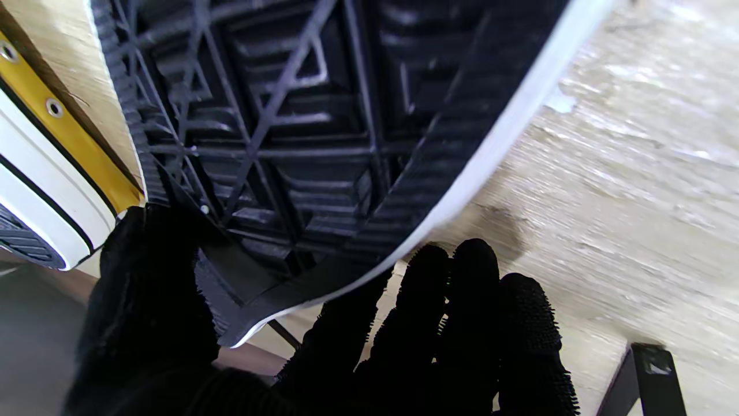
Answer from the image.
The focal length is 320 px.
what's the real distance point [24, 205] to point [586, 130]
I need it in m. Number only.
0.209
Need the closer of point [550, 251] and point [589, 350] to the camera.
point [550, 251]
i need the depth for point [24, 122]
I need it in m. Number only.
0.127
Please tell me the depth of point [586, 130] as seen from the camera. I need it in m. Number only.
0.086
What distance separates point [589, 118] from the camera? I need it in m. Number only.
0.083
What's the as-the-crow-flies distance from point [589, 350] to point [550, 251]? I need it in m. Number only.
0.084
